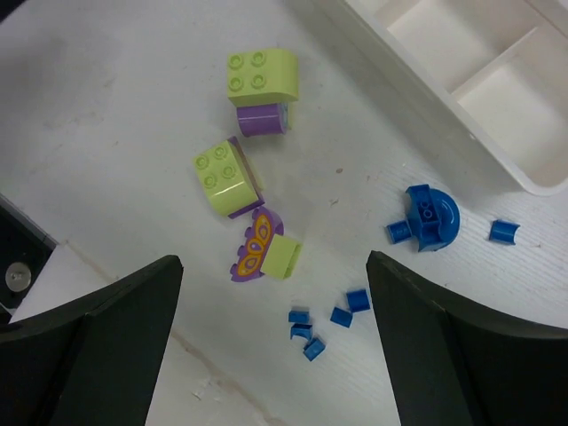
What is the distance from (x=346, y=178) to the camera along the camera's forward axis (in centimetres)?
29.5

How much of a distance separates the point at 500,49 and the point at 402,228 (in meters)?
0.16

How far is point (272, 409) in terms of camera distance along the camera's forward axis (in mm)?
290

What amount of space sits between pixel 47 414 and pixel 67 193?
0.34 metres

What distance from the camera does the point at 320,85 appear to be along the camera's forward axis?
306 mm

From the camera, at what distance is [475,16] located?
0.904 feet

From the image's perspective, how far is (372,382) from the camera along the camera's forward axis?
276 mm

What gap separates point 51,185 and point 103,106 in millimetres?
97

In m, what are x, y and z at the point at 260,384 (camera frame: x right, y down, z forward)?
(-0.021, 0.142, 0.294)

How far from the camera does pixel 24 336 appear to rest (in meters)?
0.07

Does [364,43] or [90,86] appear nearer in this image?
[364,43]

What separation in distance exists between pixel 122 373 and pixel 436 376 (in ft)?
0.27

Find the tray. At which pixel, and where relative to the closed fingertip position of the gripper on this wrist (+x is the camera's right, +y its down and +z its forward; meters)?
(417, 71), offset (0.092, -0.114, 0.080)

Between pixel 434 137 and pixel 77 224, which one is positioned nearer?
pixel 434 137

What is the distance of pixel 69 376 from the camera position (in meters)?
0.07

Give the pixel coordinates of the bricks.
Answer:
[219, 176]

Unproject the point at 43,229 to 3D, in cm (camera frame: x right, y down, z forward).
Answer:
(-24.6, 1.4, 35.2)

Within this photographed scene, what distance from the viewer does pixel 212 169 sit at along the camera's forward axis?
0.26 metres

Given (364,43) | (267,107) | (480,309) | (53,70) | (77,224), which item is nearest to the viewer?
(480,309)
